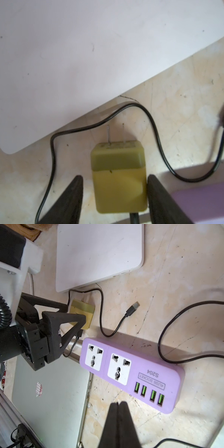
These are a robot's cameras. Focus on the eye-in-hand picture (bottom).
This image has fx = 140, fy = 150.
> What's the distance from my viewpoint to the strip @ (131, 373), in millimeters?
Roughly 177 mm
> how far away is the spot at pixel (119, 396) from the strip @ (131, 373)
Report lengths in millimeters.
Roughly 68 mm
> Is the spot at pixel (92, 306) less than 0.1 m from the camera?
No
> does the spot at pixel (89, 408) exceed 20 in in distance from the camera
No
